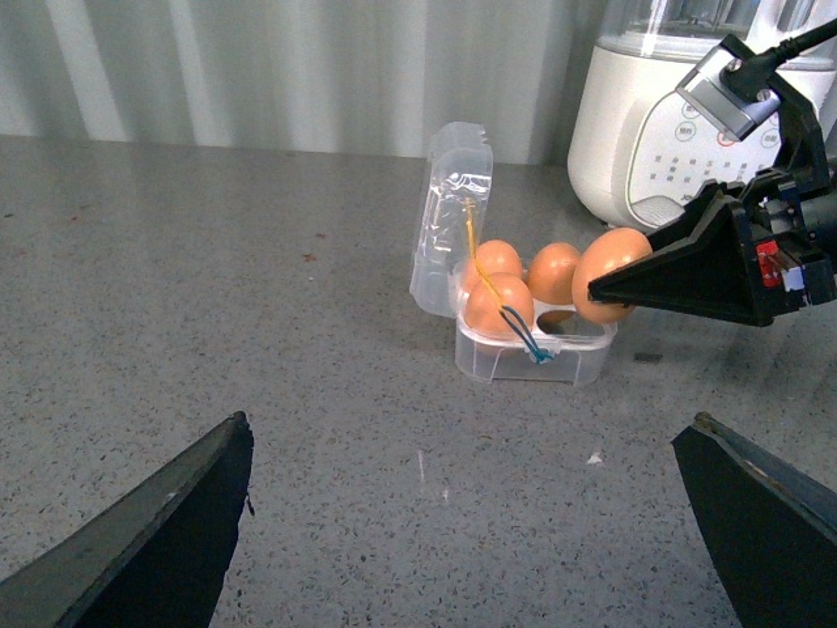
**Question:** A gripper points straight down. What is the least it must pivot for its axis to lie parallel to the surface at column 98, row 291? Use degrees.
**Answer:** 90

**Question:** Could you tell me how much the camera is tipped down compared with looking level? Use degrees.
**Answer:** 32

